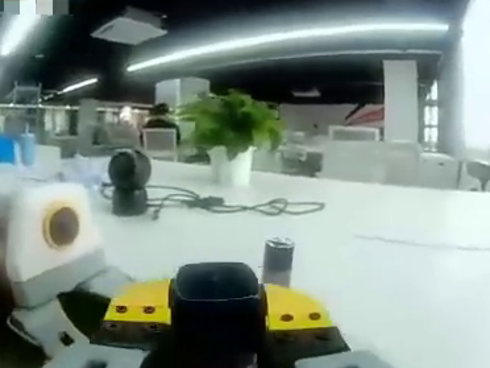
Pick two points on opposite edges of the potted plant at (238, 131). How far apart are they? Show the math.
Actual size ≈ 26.9 cm
Edge pixels: (205, 150), (277, 111)
Size in the image = √((277 − 205)² + (150 − 111)²) = 82 px
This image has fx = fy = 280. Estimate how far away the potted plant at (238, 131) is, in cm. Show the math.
Distance from the camera = focal length × actual size / size in the image = 280 × 26.9 / 82 = 91.9 cm
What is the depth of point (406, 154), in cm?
129.2
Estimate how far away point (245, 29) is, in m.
3.957
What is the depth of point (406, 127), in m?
4.023
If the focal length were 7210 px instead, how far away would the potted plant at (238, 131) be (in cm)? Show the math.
Distance from the camera = focal length × actual size / size in the image = 7210 × 26.9 / 82 = 2365.2 cm
